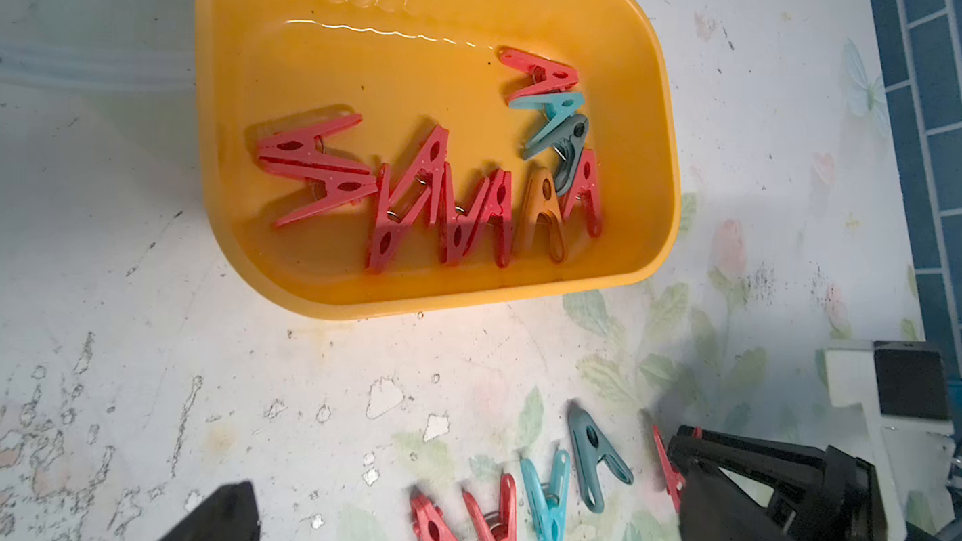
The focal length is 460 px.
* **lateral correction for the yellow-orange storage box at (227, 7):** left
* **the yellow-orange storage box ahead of fingertips along the tool axis:** 14.6 centimetres
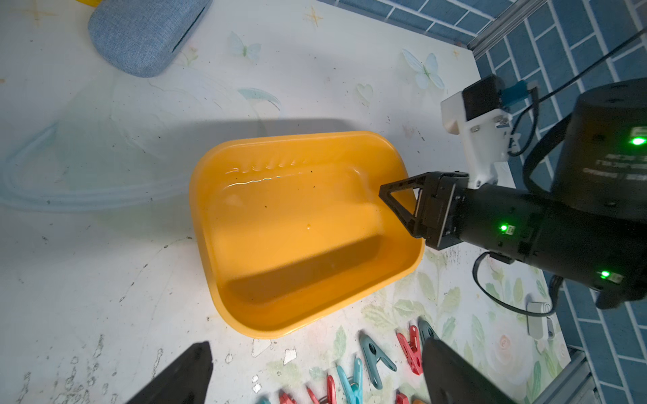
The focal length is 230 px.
* **lateral correction for the grey-blue fabric case at (147, 37):** left
* **the grey-blue fabric case at (147, 37) ahead of fingertips along the tool axis:** 20.7 centimetres
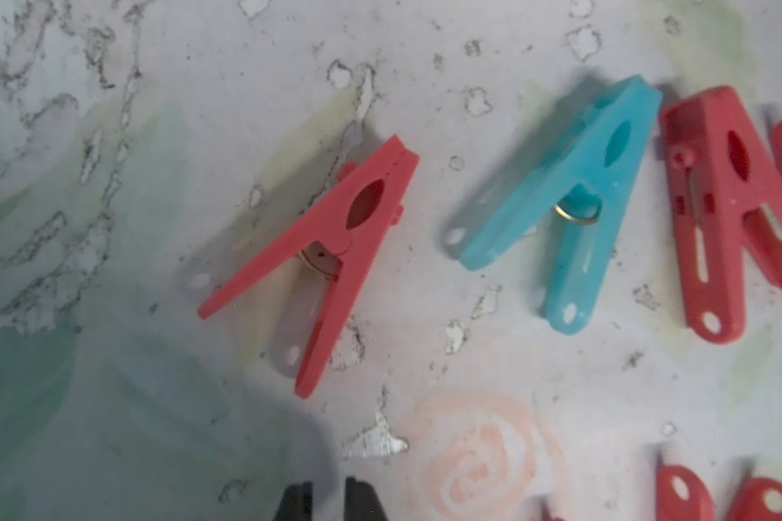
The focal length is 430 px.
* **lateral correction for the teal pin at (587, 185):** right
* **the teal pin at (587, 185) ahead of fingertips along the tool axis:** 2.9 centimetres
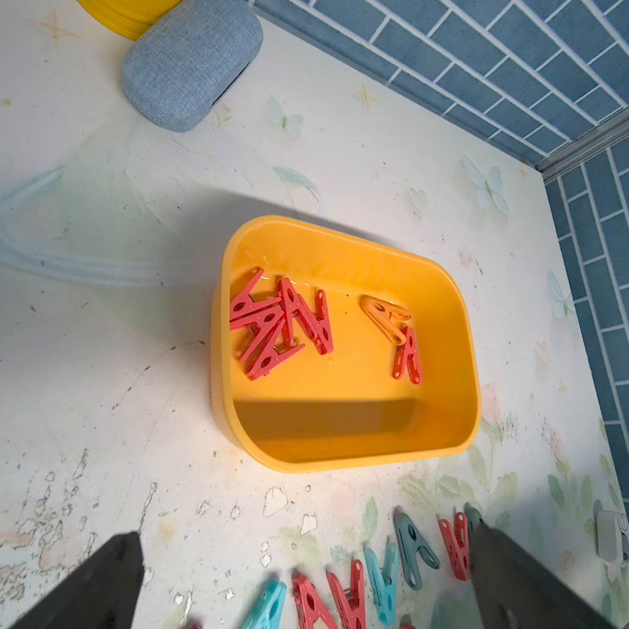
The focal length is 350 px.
* **lateral correction for the orange peg at (384, 319):** right
* **the orange peg at (384, 319) ahead of fingertips along the tool axis:** 26.4 centimetres
